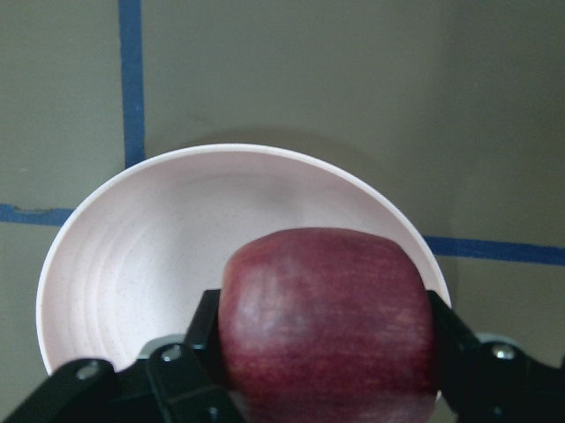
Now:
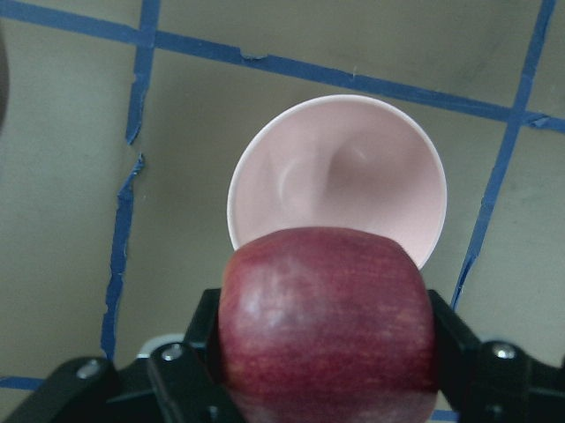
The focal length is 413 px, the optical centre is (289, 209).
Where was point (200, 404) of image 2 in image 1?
on the gripper
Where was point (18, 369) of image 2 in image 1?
out of view
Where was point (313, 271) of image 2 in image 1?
moved
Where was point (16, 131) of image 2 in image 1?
hidden
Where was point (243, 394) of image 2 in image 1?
moved
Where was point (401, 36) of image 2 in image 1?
out of view
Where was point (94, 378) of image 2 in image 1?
on the gripper
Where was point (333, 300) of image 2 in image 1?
moved
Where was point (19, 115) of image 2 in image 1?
hidden
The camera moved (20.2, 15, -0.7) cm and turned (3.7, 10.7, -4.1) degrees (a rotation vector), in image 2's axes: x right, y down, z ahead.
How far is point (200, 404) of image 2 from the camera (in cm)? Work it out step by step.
In image 1: it moves with the camera, so can't triangulate
Depth by eye ≈ 8.1 cm
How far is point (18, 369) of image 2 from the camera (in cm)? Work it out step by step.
In image 1: out of view, so can't triangulate
Depth by eye ≈ 27.6 cm
